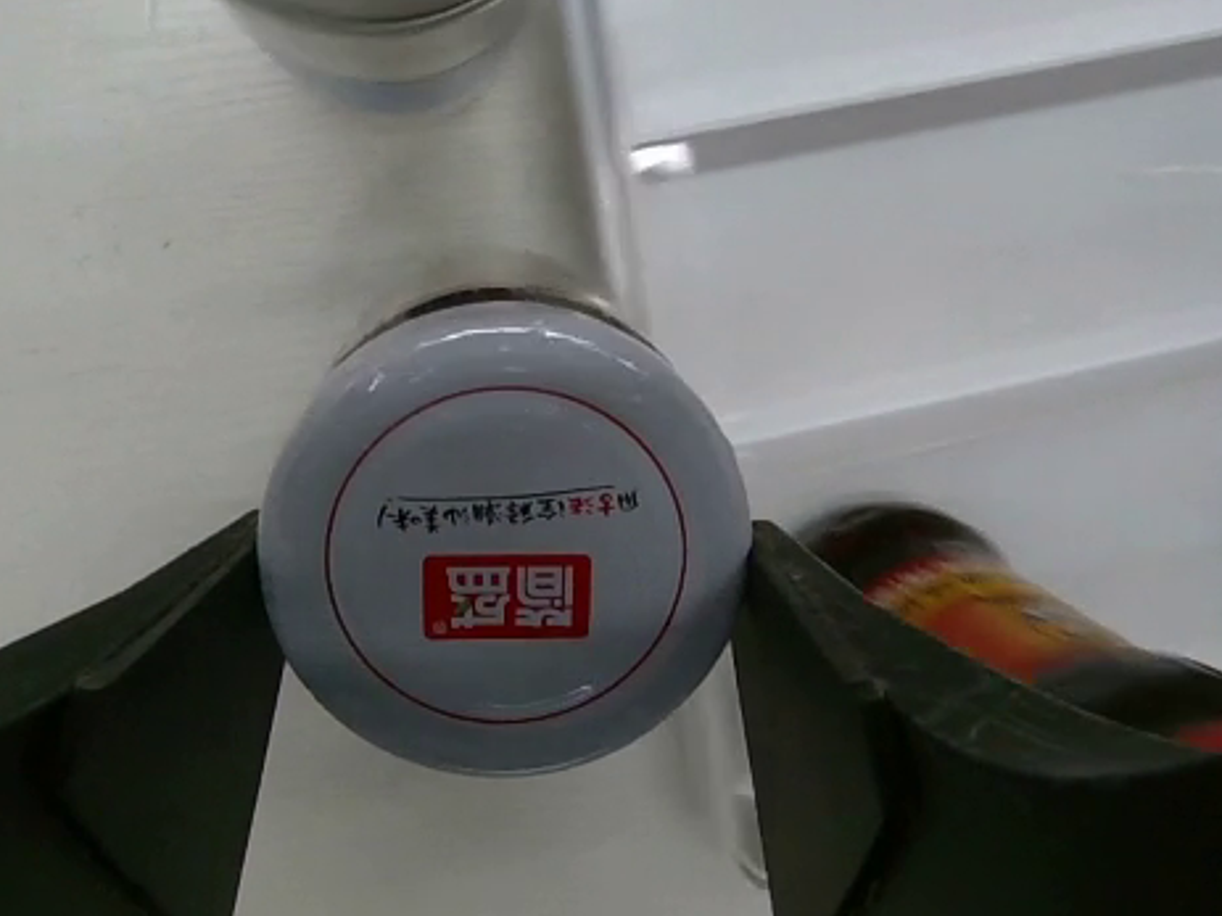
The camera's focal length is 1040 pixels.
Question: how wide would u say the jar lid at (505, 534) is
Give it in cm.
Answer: 6.0

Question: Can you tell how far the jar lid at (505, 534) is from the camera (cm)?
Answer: 12.5

